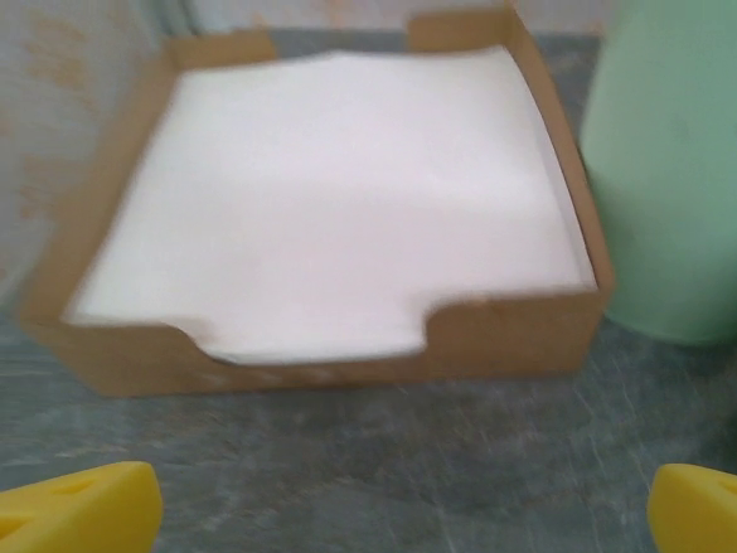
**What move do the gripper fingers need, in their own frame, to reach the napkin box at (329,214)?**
Left: 3.3 centimetres, up: 1.2 centimetres and forward: 14.3 centimetres

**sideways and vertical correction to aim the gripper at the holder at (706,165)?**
Right: 9.2 centimetres and up: 4.5 centimetres

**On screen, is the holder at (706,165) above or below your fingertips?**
Above

